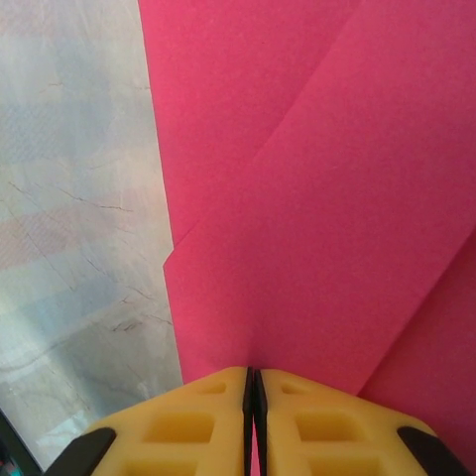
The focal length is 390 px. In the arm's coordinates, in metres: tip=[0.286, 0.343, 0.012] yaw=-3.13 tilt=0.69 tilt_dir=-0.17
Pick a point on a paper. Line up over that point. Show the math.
Paper: at (363, 198)
Going straight down, the gripper lands at: (261, 380)
Error right in the picture: about 0.023 m
Error up in the picture: about 0.048 m
Picture right, in the arm's axes = (cos(yaw), sin(yaw)) = (cos(-3.13), sin(-3.13)) = (-1.000, -0.012)
Picture up, in the arm's axes = (-sin(yaw), cos(yaw)) = (0.012, -1.000)
Move = error right * picture right + error up * picture up = 0.023 * (-1.000, -0.012) + 0.048 * (0.012, -1.000) = (-0.022, -0.048) m
New position = tip + move = (0.286, 0.343) + (-0.022, -0.048) = (0.264, 0.295) m
Distance to move = sqrt((-0.022)^2 + (-0.048)^2) = 0.053 m
Lined up to begin with (within 0.02 m)? 0.053 >= 0.02, so no
